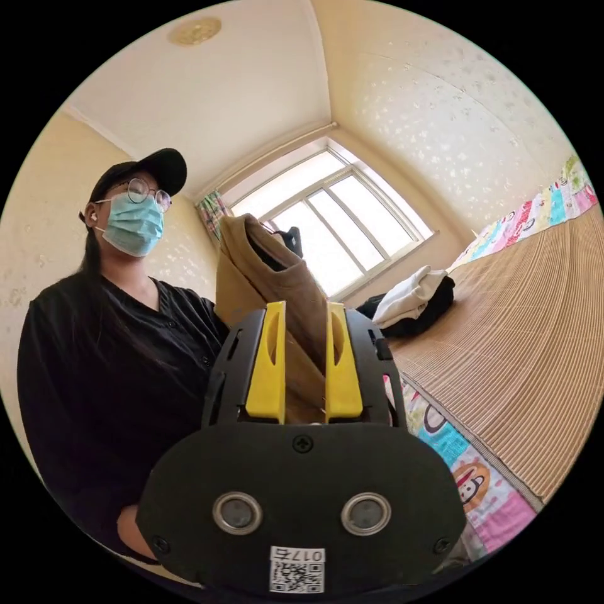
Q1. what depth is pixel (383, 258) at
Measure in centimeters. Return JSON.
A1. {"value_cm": 197.7}

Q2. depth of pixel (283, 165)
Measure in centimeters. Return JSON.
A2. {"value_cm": 235.1}

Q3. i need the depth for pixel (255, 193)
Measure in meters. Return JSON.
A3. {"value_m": 2.515}

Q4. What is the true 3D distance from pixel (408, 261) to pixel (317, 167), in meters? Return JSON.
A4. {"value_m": 2.043}

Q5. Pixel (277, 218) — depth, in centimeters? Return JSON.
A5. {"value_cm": 235.8}

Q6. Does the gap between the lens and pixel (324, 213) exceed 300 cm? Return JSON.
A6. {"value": false}

